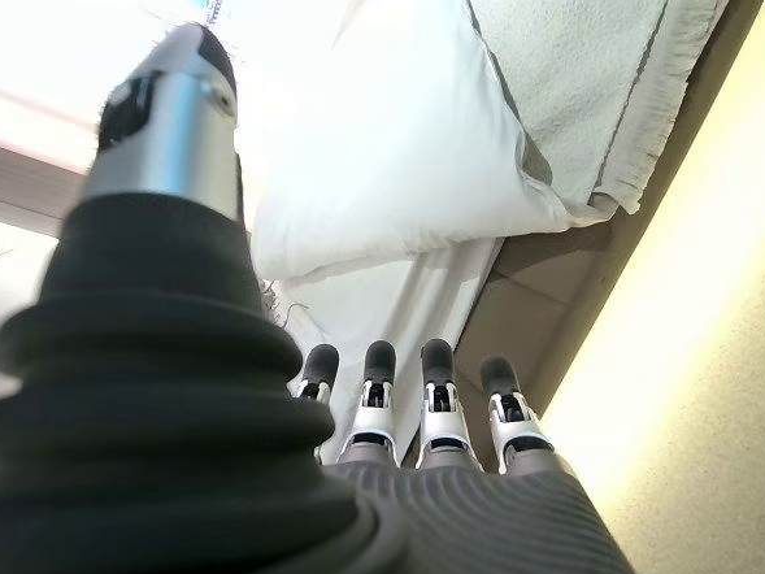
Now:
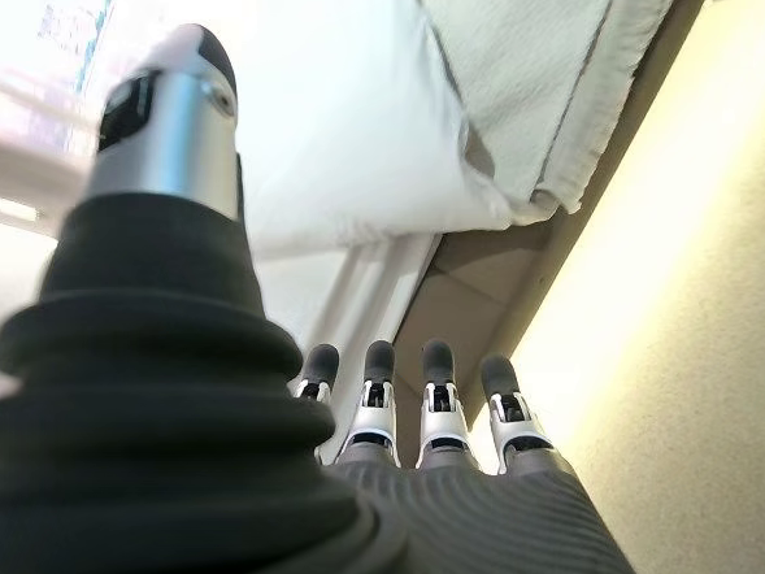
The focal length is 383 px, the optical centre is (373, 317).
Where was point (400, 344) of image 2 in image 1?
[461, 348]
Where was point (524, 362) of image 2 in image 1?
[589, 363]
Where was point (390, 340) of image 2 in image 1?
[453, 342]
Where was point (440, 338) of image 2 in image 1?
[503, 338]
